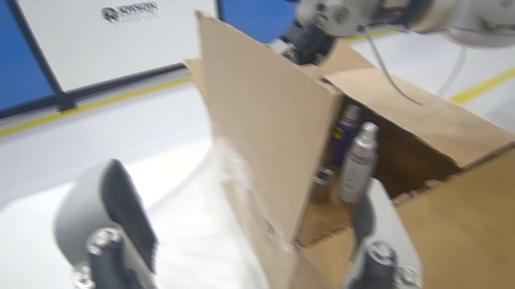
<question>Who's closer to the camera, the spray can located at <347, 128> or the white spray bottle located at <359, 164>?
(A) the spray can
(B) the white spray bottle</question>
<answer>(B)</answer>
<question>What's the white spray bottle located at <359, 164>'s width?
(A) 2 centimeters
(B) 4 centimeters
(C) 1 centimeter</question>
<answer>(B)</answer>
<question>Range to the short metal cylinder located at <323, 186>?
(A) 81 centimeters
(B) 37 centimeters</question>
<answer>(B)</answer>
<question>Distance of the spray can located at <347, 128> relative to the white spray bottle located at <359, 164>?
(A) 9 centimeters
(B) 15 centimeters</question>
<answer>(A)</answer>
